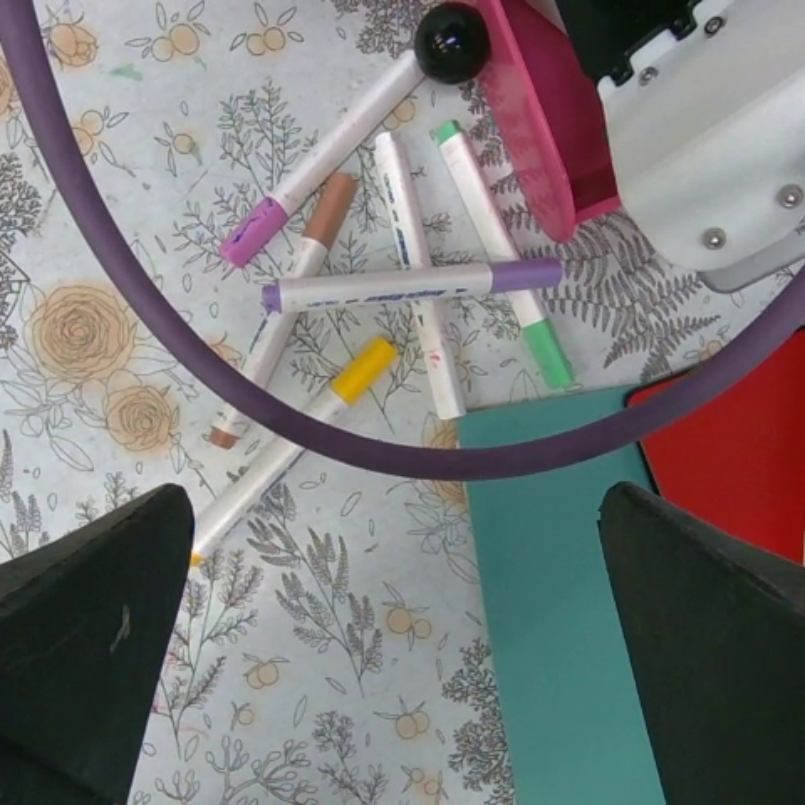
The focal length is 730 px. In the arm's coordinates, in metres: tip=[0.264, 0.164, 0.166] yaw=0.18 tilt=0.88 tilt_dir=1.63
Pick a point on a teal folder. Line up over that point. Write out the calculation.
Teal folder: at (577, 738)
Spot straight below the gripper: (345, 454)
Gap right in the picture ~ 0.103 m
Gap up in the picture ~ -0.128 m
Picture right, in the arm's axes = (cos(yaw), sin(yaw)) = (cos(0.18), sin(0.18)) = (0.984, 0.179)
Picture up, in the arm's axes = (-sin(yaw), cos(yaw)) = (-0.179, 0.984)
Move = gap right * picture right + gap up * picture up = 0.103 * (0.984, 0.179) + (-0.128) * (-0.179, 0.984) = (0.124, -0.108) m
New position = tip + move = (0.264, 0.164) + (0.124, -0.108) = (0.388, 0.056) m
Distance to move = sqrt(0.124**2 + (-0.108)**2) = 0.164 m
Lined up to begin with (within 0.02 m)? 0.164 >= 0.02, so no
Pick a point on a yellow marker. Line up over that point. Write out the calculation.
Yellow marker: at (369, 364)
Spot straight below the gripper: (345, 454)
Gap right in the picture ~ 0.010 m
Gap up in the picture ~ 0.038 m
Picture right, in the arm's axes = (cos(yaw), sin(yaw)) = (cos(0.18), sin(0.18)) = (0.984, 0.179)
Picture up, in the arm's axes = (-sin(yaw), cos(yaw)) = (-0.179, 0.984)
Move = gap right * picture right + gap up * picture up = 0.010 * (0.984, 0.179) + 0.038 * (-0.179, 0.984) = (0.003, 0.039) m
New position = tip + move = (0.264, 0.164) + (0.003, 0.039) = (0.267, 0.203) m
Distance to move = sqrt(0.003**2 + 0.039**2) = 0.039 m
Lined up to begin with (within 0.02 m)? 0.039 >= 0.02, so no
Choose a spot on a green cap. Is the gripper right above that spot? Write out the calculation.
Green cap: at (557, 376)
Spot straight below the gripper: (345, 454)
Gap right in the picture ~ 0.092 m
Gap up in the picture ~ 0.033 m
Picture right, in the arm's axes = (cos(yaw), sin(yaw)) = (cos(0.18), sin(0.18)) = (0.984, 0.179)
Picture up, in the arm's axes = (-sin(yaw), cos(yaw)) = (-0.179, 0.984)
Move = gap right * picture right + gap up * picture up = 0.092 * (0.984, 0.179) + 0.033 * (-0.179, 0.984) = (0.085, 0.049) m
New position = tip + move = (0.264, 0.164) + (0.085, 0.049) = (0.349, 0.213) m
Distance to move = sqrt(0.085**2 + 0.049**2) = 0.098 m
Lined up (within 0.02 m)? 0.098 >= 0.02, so no
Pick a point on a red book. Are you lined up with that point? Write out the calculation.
Red book: at (730, 453)
Spot straight below the gripper: (345, 454)
Gap right in the picture ~ 0.172 m
Gap up in the picture ~ -0.002 m
Picture right, in the arm's axes = (cos(yaw), sin(yaw)) = (cos(0.18), sin(0.18)) = (0.984, 0.179)
Picture up, in the arm's axes = (-sin(yaw), cos(yaw)) = (-0.179, 0.984)
Move = gap right * picture right + gap up * picture up = 0.172 * (0.984, 0.179) + (-0.002) * (-0.179, 0.984) = (0.170, 0.029) m
New position = tip + move = (0.264, 0.164) + (0.170, 0.029) = (0.434, 0.193) m
Distance to move = sqrt(0.170**2 + 0.029**2) = 0.172 m
Lined up (within 0.02 m)? 0.172 >= 0.02, so no
